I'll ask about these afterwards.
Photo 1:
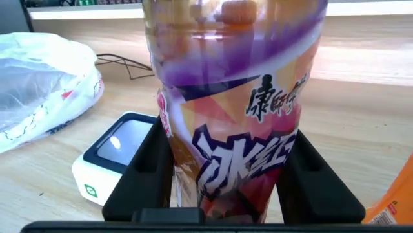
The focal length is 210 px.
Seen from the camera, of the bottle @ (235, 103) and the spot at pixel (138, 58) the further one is the spot at pixel (138, 58).
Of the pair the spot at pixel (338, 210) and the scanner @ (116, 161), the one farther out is the scanner @ (116, 161).
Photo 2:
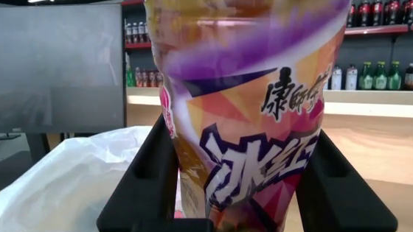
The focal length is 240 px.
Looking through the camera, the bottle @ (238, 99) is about 67 millimeters away.
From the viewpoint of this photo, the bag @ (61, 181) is 340 millimeters away.
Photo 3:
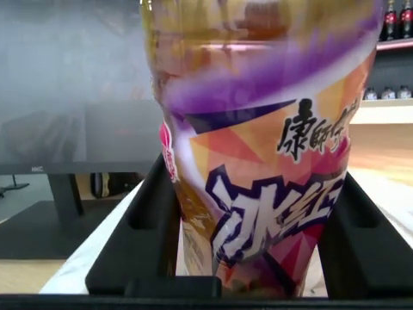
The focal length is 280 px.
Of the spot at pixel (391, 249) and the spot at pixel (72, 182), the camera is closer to the spot at pixel (391, 249).
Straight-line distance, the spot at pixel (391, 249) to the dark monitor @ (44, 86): 519 millimeters.
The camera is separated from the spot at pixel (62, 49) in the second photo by 575 millimeters.
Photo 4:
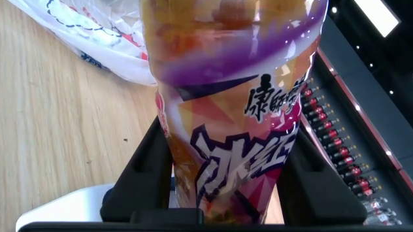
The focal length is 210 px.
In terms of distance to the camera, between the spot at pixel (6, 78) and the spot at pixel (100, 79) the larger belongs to the spot at pixel (100, 79).
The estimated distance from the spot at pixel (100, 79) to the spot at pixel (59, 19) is 83 millimeters.
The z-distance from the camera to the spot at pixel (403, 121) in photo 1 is 354 millimeters.
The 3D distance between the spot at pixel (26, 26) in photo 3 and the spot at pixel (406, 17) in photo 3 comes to 1701 millimeters.
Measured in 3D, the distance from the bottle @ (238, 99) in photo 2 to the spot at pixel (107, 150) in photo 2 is 343 millimeters.
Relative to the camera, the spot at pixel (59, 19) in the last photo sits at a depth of 241 millimeters.
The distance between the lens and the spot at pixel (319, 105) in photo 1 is 413 millimeters.
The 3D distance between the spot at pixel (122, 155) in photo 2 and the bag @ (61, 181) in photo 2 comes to 86 millimeters.
